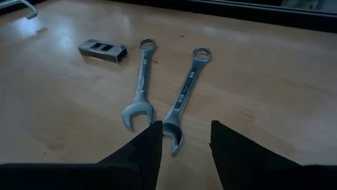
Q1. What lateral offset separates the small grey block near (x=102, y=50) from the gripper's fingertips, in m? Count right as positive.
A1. -0.10

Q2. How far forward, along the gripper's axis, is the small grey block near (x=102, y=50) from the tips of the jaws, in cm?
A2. 14

